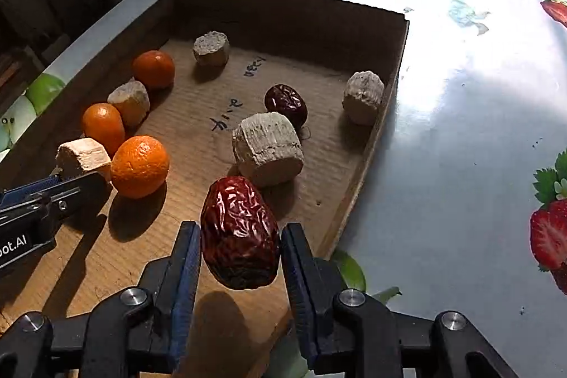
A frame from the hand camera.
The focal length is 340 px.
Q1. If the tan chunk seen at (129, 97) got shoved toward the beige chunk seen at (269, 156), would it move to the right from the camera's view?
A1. Yes

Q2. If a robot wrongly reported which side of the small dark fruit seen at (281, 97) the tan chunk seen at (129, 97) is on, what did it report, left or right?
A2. Right

